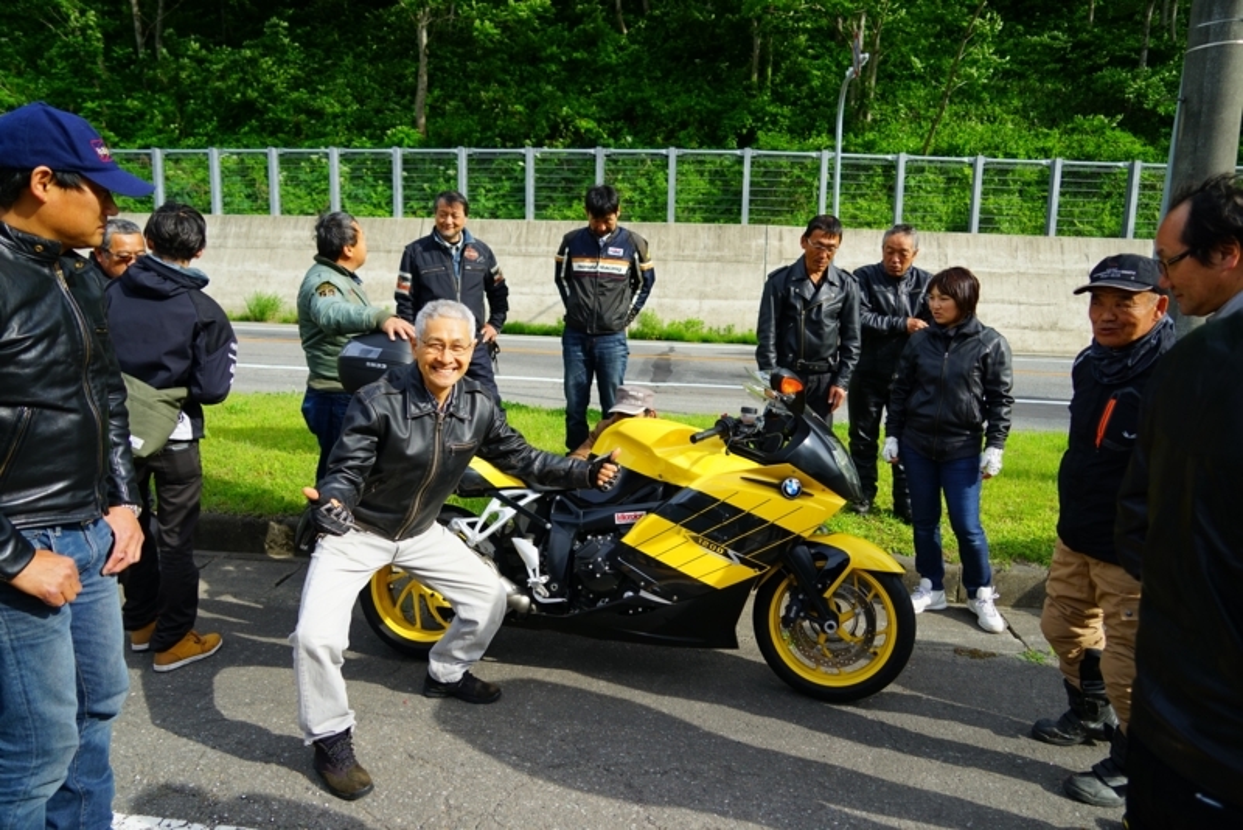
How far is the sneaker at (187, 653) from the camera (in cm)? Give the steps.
Edges: (153, 662), (221, 636)
True size across the line of sight ≈ 29.3 cm
Apparent size = √((221 - 153)² + (662 - 636)²) = 73 px
Focal length ≈ 830 px
Distance from the camera = focal length · true size / apparent size = 830 · 29.3 / 73 = 333.1 cm
